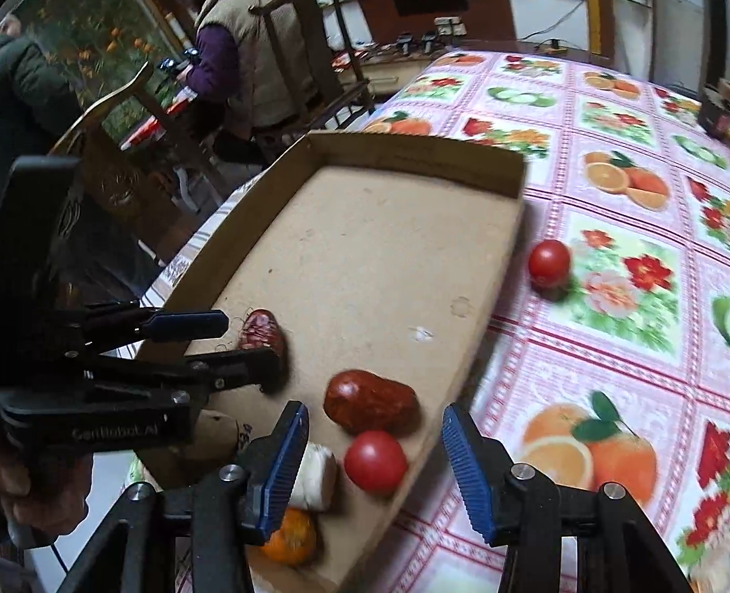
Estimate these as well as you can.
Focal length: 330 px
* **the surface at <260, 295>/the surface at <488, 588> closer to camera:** surface at <488, 588>
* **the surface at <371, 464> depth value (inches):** 5
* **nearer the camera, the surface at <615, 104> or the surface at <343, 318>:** surface at <343, 318>
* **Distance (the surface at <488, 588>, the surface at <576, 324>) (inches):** 6
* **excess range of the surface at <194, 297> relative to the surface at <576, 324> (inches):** 3
